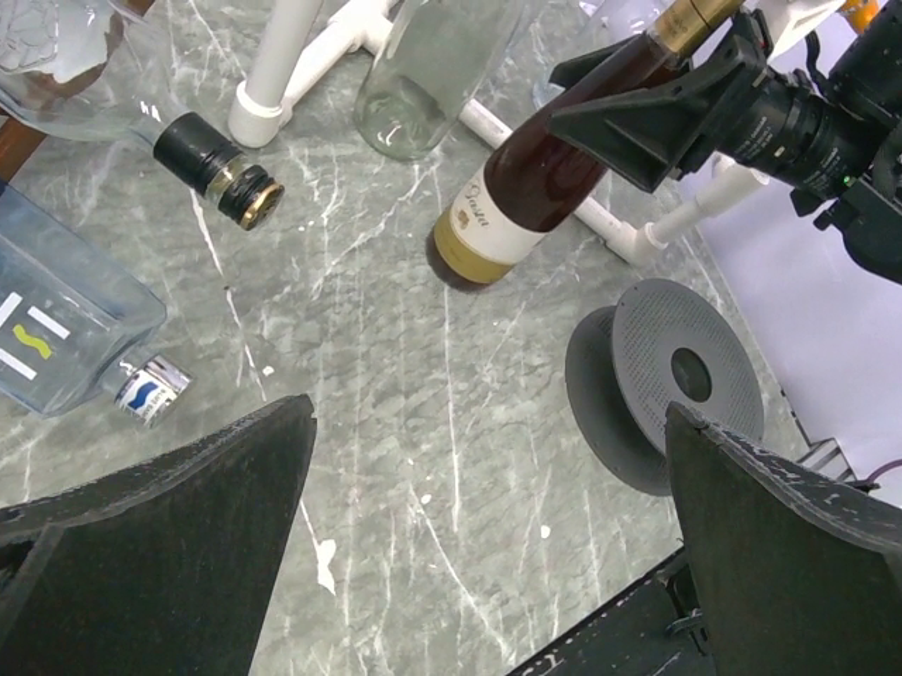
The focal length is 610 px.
To decrease the gap between the blue-labelled bottle at pixel <34, 310> and the wine bottle at pixel <533, 183> by moving only the blue-labelled bottle at pixel <34, 310>, do I sweep it right or left in the image?

right

If this image were projected onto a thin translucent screen, which side of the wine bottle at pixel <533, 183> would the blue-labelled bottle at pixel <34, 310> seem to be on, right or left, to someone standing beside the projector?

left

Which of the blue-labelled bottle at pixel <34, 310> or the wine bottle at pixel <533, 183> would a ball rolled straight from the camera at constant speed take longer to hit, if aimed at each in turn?

the wine bottle

Suppose a depth-based mist overlay is applied to the picture. Which of the wine bottle at pixel <533, 183> or the blue-labelled bottle at pixel <34, 310> would be hidden less by the mist?

the blue-labelled bottle

